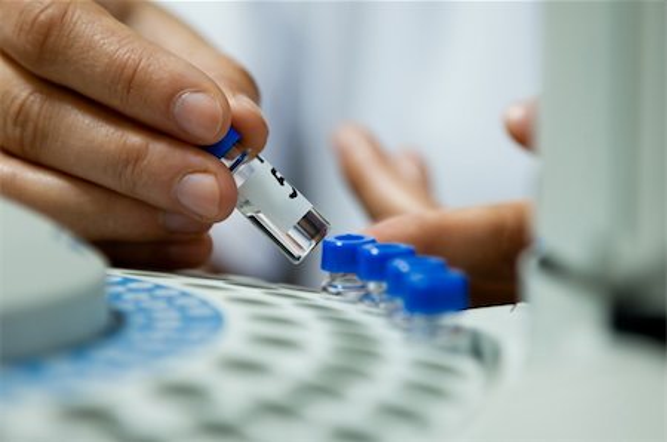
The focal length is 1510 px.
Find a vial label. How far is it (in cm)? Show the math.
Location: (273, 196)
Endpoints: (252, 174), (298, 220)
Apparent span = √((298 − 252)² + (220 − 174)²) = 65 px
Actual span ≈ 1.4 cm
Depth = focal length × actual span ÷ apparent span = 1510 × 1.4 ÷ 65 = 32.5 cm
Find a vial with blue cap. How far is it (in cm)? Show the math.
Location: (270, 199)
Endpoints: (221, 140), (312, 249)
Apparent span = √((312 − 221)² + (249 − 140)²) = 142 px
Actual span ≈ 3.2 cm
Depth = focal length × actual span ÷ apparent span = 1510 × 3.2 ÷ 142 = 34.0 cm
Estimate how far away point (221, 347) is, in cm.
25.1
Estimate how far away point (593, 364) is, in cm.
23.7
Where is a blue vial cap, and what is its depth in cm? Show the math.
Location: (435, 291)
Endpoints: (403, 294), (467, 289)
Apparent span = √((467 − 403)² + (294 − 289)²) = 64 px
Actual span ≈ 1.1 cm
Depth = focal length × actual span ÷ apparent span = 1510 × 1.1 ÷ 64 = 26.0 cm
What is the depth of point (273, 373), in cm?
24.4
